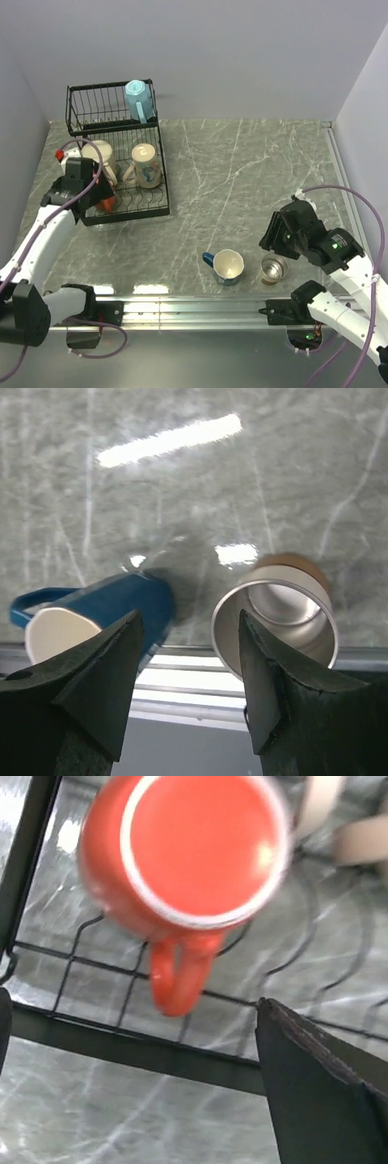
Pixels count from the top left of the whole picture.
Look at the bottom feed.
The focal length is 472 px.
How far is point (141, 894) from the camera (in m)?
0.150
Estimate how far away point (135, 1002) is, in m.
0.283
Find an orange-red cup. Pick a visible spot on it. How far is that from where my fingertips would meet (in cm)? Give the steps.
Where the fingertips would meet: at (133, 1005), depth ~ 14.9 cm
Orange-red cup: at (190, 838), depth ~ 15.0 cm
Forward = object depth - fingertip depth = 15.0 - 14.9 = 0.1 cm
Right of the fingertips ~ 1.8 cm
Down from the fingertips ~ -5.3 cm
Distance = sqrt(forward**2 + right**2 + down**2) = sqrt(0.1**2 + 1.8**2 + (-5.3)**2) = 5.6 cm
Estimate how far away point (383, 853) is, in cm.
19.8
